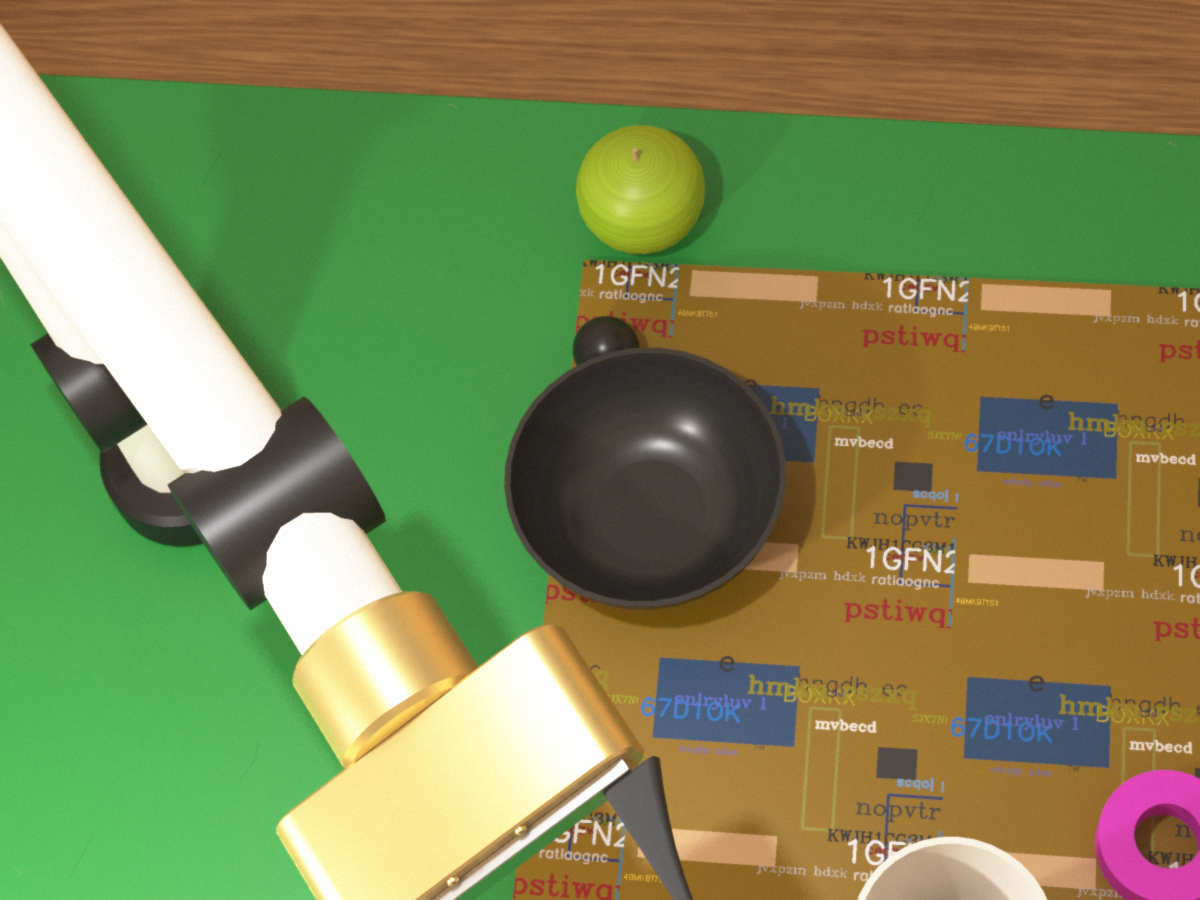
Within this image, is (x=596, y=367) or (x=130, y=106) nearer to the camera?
(x=596, y=367)

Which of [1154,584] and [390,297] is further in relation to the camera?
[390,297]

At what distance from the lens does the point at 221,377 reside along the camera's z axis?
1141mm

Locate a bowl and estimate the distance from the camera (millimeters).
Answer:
(645, 478), 1440 millimeters

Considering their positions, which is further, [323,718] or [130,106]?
[130,106]

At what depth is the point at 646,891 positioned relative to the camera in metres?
1.36

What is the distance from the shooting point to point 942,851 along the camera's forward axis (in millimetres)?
1247

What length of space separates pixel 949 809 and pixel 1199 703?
135 mm

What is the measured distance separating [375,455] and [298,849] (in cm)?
39.0

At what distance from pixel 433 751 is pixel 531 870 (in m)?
0.28

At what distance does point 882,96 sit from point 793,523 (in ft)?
3.01

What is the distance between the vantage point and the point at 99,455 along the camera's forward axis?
148.0cm

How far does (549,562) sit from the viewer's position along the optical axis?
1.39 meters

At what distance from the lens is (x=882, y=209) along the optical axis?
1500 millimetres

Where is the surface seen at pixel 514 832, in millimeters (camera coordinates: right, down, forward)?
(-33, 149, 1083)

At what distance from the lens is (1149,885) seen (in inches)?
51.87

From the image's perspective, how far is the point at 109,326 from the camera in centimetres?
113.9

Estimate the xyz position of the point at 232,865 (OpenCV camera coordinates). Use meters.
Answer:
(-0.182, 0.206, 1.382)
